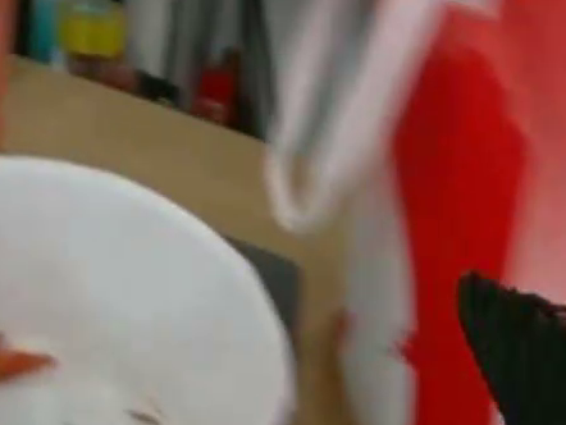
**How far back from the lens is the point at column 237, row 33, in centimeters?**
roughly 267.4 centimeters

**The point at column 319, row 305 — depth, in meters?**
roughly 0.534 meters

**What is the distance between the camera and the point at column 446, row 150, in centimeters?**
roughly 27.7 centimeters

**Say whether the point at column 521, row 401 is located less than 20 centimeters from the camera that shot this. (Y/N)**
Y

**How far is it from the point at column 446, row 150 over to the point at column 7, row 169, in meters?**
roughly 0.235 meters

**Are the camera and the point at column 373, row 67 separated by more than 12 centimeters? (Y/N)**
Y

